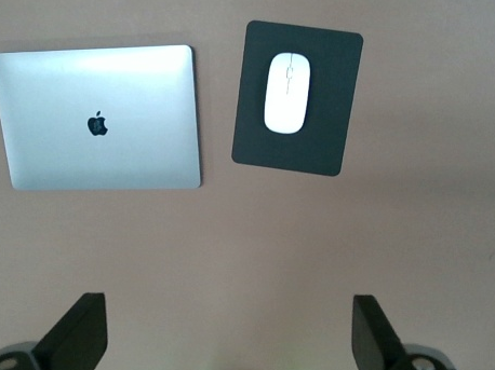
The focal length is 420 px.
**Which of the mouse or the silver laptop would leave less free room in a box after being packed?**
The silver laptop.

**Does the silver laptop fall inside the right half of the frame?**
No.

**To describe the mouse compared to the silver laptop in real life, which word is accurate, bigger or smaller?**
Smaller.

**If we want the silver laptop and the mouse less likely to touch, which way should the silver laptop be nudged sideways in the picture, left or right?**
Left.

